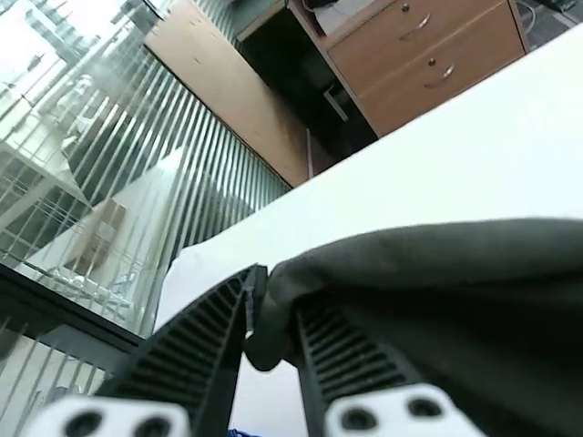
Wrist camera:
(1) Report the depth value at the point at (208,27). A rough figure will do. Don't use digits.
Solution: One thousand three hundred sixty-eight millimetres.
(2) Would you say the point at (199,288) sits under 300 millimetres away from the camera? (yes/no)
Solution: No.
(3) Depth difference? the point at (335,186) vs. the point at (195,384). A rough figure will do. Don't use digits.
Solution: Five hundred thirty-four millimetres.
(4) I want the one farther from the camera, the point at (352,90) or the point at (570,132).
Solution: The point at (352,90).
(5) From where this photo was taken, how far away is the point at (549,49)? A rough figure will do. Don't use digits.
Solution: Five hundred fourteen millimetres.
